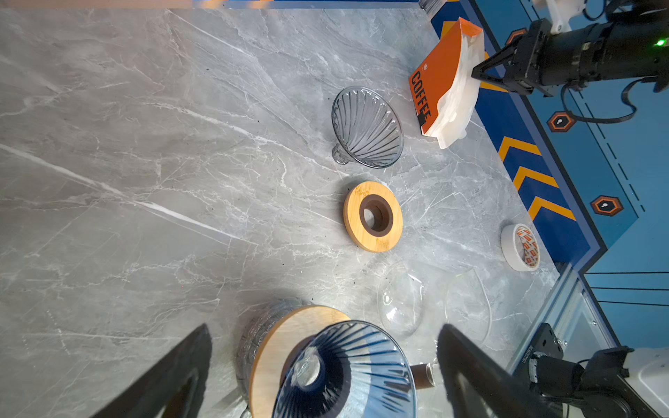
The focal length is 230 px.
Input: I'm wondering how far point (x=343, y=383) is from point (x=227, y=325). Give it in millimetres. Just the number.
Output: 142
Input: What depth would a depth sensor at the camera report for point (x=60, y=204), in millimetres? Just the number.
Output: 225
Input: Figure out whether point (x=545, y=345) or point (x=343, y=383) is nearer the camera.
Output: point (x=343, y=383)
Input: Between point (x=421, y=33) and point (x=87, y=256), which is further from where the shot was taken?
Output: point (x=421, y=33)
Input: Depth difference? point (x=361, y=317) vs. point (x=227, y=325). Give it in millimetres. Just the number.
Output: 68
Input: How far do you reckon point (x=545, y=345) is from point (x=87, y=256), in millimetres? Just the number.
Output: 740
